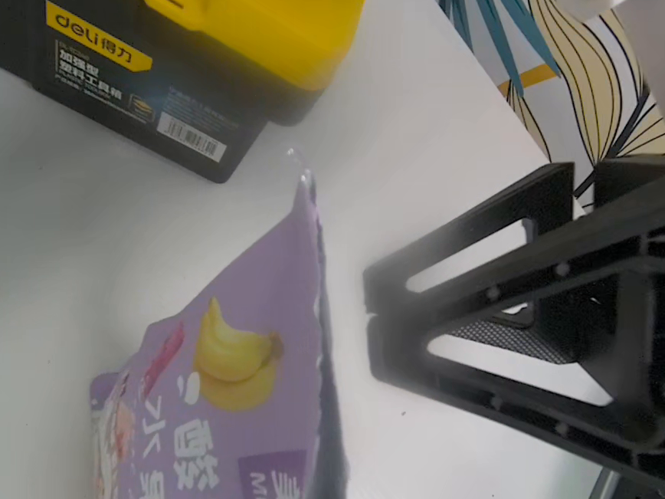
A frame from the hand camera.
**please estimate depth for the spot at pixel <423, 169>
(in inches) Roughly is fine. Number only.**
19

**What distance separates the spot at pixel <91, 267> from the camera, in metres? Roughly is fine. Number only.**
0.30

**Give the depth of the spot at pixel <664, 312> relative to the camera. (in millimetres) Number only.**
116

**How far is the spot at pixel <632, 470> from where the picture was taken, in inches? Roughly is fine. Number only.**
5

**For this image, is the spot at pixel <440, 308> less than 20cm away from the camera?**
yep

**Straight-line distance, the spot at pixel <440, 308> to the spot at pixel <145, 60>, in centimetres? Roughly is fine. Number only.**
22

